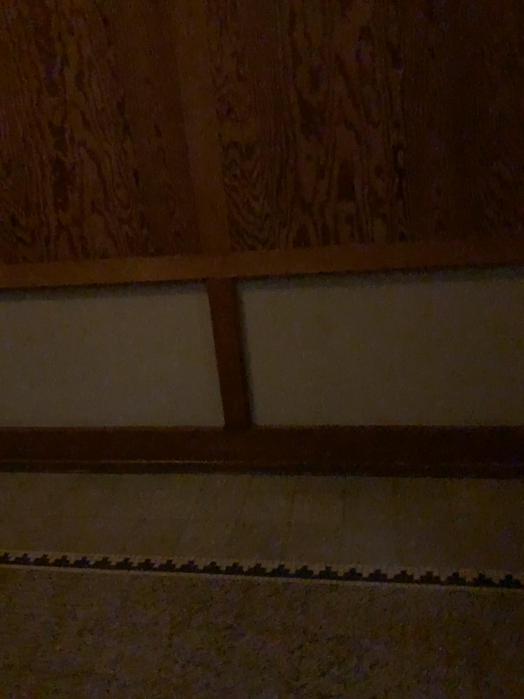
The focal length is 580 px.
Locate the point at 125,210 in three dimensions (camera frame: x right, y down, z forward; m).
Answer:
(-0.52, -0.50, 2.23)

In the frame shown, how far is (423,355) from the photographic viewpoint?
7.45ft

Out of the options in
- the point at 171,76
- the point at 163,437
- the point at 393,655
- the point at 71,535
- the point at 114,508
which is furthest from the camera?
the point at 163,437

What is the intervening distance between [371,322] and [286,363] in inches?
15.1

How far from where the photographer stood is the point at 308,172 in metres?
2.07

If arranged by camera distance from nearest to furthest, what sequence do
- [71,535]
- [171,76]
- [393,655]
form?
[393,655]
[171,76]
[71,535]

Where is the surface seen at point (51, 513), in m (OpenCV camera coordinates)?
(-0.86, 0.70, 2.39)

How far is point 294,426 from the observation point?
2473mm

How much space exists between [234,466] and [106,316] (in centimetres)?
85

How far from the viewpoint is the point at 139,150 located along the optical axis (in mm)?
2139

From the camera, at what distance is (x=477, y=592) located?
5.93 ft

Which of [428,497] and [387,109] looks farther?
[428,497]

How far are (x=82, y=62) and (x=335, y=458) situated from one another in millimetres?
1804

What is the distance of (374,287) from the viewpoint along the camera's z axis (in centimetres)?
221

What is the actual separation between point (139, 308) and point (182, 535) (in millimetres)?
916

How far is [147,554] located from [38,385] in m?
0.98

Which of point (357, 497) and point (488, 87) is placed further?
point (357, 497)

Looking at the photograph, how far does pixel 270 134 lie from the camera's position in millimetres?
2041

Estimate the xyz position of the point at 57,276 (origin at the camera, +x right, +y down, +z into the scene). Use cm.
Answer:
(-84, -27, 240)

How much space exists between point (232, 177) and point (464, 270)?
2.99 ft

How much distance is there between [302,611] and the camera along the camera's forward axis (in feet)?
5.92

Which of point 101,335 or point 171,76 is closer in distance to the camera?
point 171,76

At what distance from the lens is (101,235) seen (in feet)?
7.50
